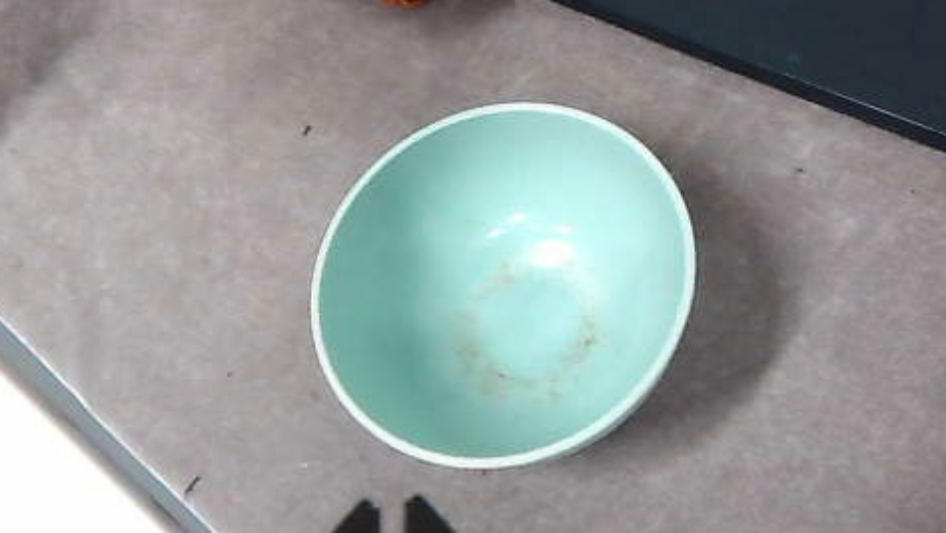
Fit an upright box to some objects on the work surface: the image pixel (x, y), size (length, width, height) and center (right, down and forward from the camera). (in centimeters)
- mint green bowl: [507, 284]; [11.4, 11.3, 6.0]; [1.3, 1.4, 29.8] cm

